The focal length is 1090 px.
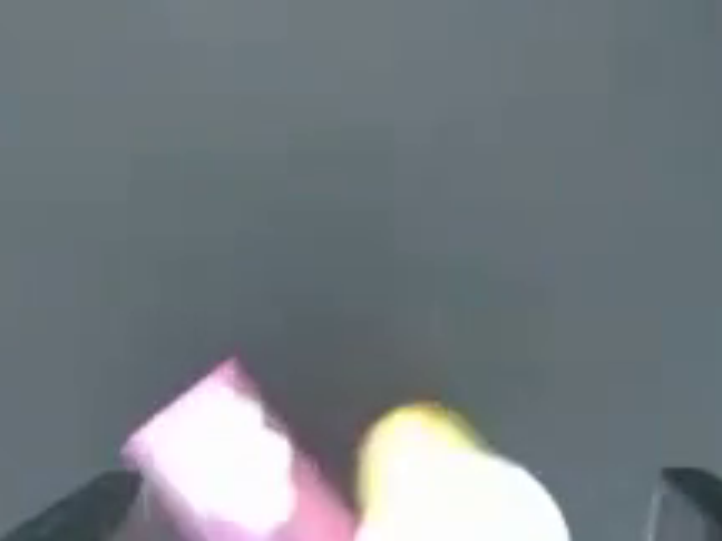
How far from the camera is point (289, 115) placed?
0.645ft

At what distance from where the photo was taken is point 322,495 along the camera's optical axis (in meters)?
0.188

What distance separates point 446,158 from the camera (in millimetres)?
199

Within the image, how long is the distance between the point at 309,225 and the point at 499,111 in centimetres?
4.0

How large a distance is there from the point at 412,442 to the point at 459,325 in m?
0.026

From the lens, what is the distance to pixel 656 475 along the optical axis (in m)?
0.204

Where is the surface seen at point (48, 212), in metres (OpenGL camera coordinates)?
(-0.057, 0.010, -0.195)

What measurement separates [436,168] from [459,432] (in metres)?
0.048

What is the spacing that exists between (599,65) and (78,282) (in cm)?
10.2

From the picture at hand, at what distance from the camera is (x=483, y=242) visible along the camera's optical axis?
20.0 centimetres

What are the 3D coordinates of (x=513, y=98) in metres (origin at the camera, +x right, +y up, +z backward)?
(0.027, 0.031, -0.199)

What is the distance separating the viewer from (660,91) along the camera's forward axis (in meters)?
0.201

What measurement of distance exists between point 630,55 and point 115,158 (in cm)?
9.5

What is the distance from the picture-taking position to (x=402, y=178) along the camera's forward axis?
0.198 meters

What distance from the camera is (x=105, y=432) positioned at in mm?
197

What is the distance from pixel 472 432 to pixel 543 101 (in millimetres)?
62

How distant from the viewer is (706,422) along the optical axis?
0.669 ft

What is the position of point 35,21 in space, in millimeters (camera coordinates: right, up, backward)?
(-59, 45, -193)
